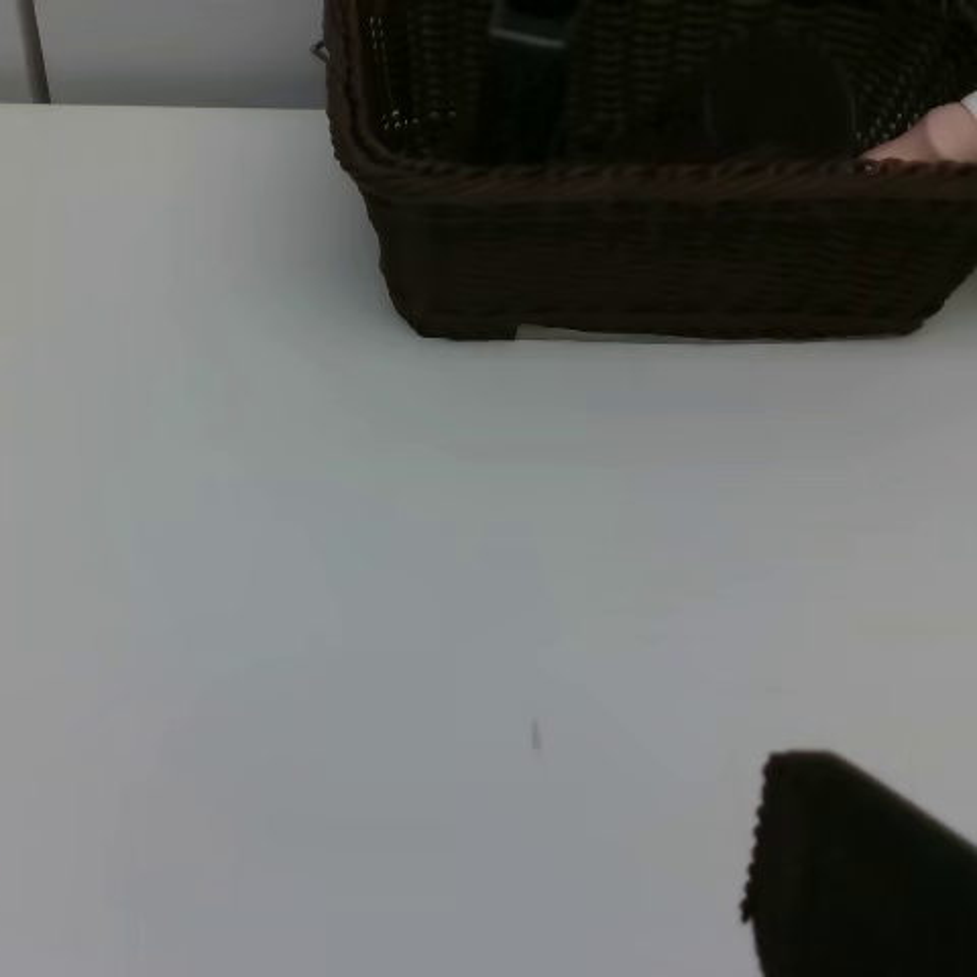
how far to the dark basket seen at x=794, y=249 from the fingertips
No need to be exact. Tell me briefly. It measures 42 cm.
